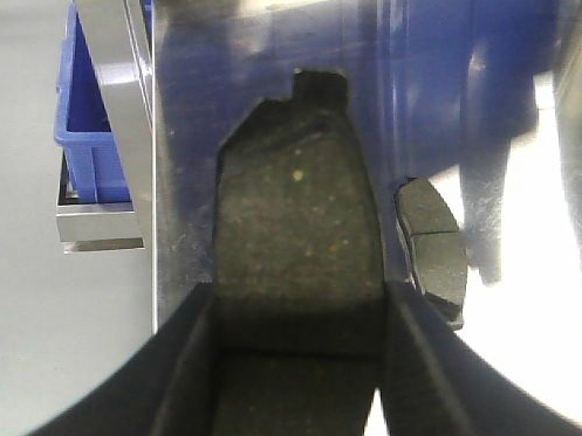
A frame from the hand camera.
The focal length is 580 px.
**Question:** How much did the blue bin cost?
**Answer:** Can't tell from the photo

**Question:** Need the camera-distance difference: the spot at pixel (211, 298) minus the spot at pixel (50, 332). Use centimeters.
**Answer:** -113.9 cm

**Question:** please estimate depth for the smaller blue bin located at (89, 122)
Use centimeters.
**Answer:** 100.2 cm

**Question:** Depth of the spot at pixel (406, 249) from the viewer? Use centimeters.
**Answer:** 38.2 cm

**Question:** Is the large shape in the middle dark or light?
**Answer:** Dark

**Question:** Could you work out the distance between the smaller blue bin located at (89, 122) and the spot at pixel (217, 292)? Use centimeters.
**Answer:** 97.0 cm

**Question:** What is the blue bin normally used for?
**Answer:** It is used for holding or storing items.

